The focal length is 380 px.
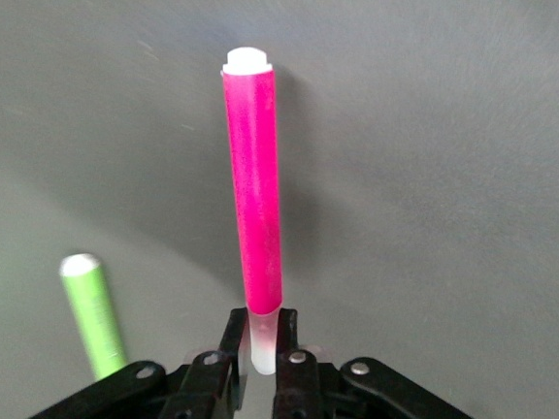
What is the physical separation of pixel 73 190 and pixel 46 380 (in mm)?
202

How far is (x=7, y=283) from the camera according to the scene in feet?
0.829

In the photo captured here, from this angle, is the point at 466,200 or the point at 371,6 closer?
the point at 371,6

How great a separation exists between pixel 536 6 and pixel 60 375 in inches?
14.32

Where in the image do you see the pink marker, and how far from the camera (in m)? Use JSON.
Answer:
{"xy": [254, 192], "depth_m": 0.125}

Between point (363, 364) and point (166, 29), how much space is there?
136mm

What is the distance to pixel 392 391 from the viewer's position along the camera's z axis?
0.100 metres

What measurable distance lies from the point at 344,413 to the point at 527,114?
112mm

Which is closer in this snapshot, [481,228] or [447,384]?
[481,228]

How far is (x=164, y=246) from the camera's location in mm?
197

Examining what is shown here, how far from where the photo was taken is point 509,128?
12.5 cm

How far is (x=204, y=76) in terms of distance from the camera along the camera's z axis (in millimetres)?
146

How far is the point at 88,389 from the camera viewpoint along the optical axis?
0.105 meters

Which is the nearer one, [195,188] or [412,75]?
[412,75]

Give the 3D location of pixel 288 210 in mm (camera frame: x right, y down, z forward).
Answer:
(4, 1, 165)

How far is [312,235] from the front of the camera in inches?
6.62

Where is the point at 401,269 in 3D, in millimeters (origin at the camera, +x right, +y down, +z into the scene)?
(54, 26, 164)

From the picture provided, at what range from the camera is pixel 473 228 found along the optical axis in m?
0.146
